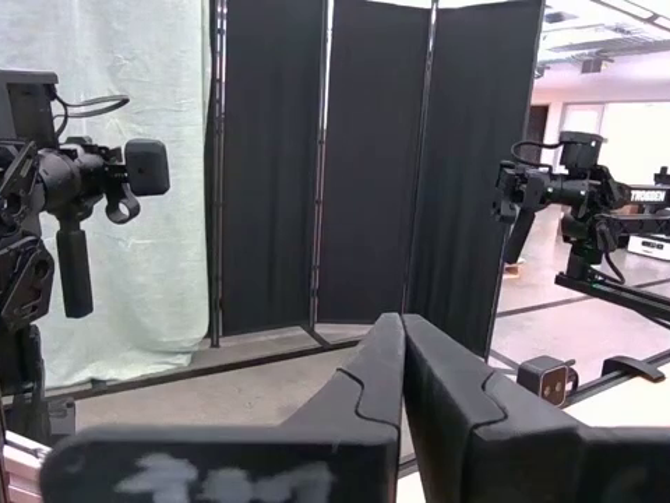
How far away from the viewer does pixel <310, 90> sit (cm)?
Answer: 223.8 centimeters
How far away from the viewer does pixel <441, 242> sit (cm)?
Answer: 251.0 centimeters
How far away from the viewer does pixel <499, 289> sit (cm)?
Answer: 230.0 centimeters
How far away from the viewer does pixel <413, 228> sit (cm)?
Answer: 264.2 centimeters
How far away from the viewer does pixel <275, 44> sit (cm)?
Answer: 211.1 centimeters
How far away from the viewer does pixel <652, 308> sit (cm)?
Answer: 74.9 centimeters
